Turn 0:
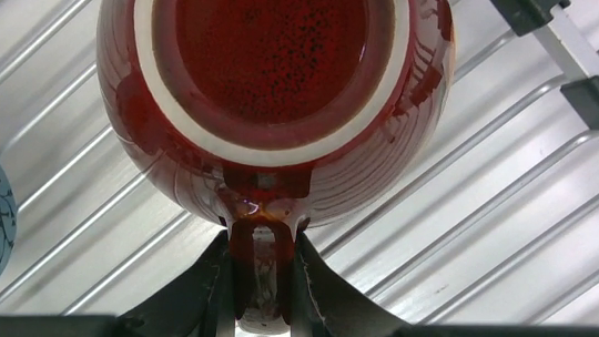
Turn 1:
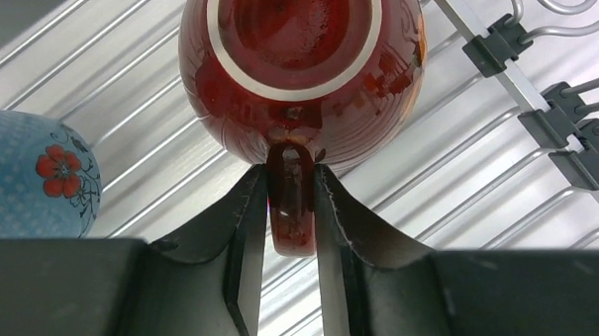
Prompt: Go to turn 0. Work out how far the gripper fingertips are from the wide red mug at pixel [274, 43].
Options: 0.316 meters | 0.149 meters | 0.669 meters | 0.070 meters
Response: 0.070 meters

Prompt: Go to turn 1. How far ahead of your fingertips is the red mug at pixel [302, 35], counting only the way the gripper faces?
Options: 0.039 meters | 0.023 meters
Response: 0.023 meters

